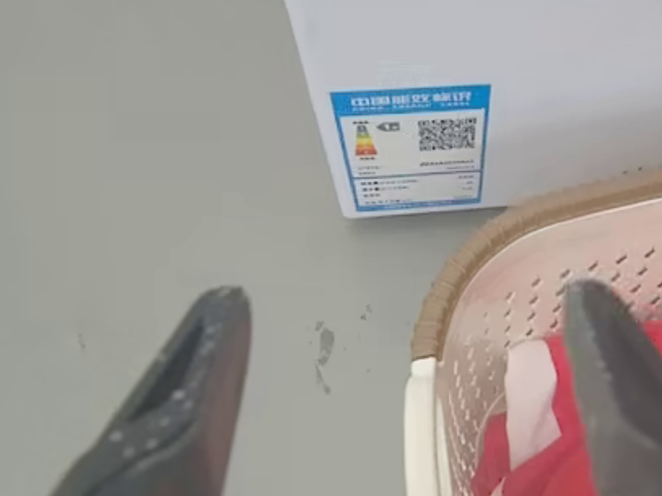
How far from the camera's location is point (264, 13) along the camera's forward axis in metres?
0.597

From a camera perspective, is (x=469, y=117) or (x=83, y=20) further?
(x=83, y=20)

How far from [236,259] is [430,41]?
227 millimetres

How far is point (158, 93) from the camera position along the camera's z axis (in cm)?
57.6

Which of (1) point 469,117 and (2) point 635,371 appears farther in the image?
(1) point 469,117

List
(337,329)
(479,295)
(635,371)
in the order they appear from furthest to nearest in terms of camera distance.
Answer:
(337,329) > (479,295) > (635,371)

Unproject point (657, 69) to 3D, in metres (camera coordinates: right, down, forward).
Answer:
(0.140, -0.077, 0.330)

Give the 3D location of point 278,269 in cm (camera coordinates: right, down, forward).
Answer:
(-3.1, 1.3, 49.6)

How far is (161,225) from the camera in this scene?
20.69 inches

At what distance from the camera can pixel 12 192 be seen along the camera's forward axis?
0.557 metres

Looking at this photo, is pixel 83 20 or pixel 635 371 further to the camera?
pixel 83 20

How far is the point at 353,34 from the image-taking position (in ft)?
1.044

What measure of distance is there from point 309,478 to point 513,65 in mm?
243

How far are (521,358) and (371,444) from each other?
0.102 m

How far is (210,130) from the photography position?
21.79 inches

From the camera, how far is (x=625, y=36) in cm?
31.3

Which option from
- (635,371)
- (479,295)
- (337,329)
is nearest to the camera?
(635,371)

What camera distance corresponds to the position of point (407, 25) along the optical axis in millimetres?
311

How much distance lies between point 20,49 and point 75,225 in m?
0.166

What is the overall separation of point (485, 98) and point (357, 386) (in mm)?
185

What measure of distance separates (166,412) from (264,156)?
0.461 m

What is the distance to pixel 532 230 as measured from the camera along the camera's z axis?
31.3 cm

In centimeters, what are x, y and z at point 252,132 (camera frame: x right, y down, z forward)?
(-5.2, -7.8, 54.6)
